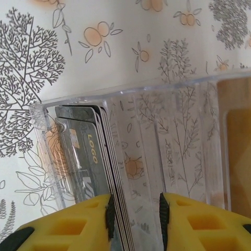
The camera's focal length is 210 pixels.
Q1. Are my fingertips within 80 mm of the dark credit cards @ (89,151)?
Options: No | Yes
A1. Yes

